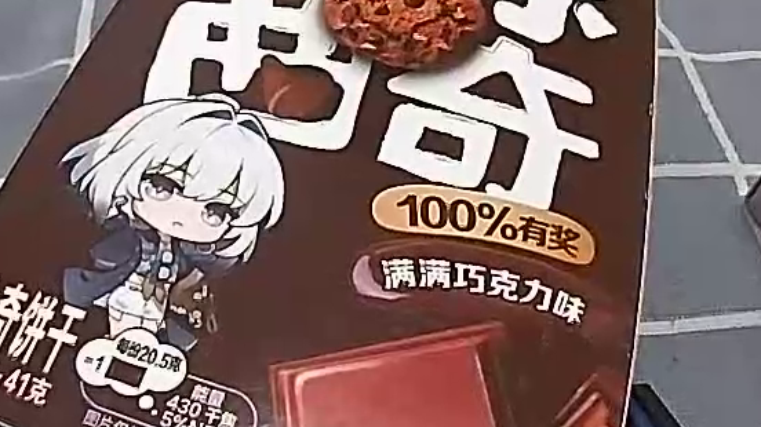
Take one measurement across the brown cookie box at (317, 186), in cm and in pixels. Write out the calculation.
Actual span ≈ 8.9 cm
Opposite edges: (47, 109), (642, 279)
Apparent span = sqrt((642 - 47)^2 + (279 - 109)^2) = 619 px
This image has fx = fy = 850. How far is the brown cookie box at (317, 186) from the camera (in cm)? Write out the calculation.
Depth = focal length * actual span / apparent span = 850 * 8.9 / 619 = 12.2 cm
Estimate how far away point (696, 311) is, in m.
0.152
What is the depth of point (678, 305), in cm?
15.3
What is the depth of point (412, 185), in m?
0.117
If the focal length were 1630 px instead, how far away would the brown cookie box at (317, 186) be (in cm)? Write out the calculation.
Depth = focal length * actual span / apparent span = 1630 * 8.9 / 619 = 23.4 cm
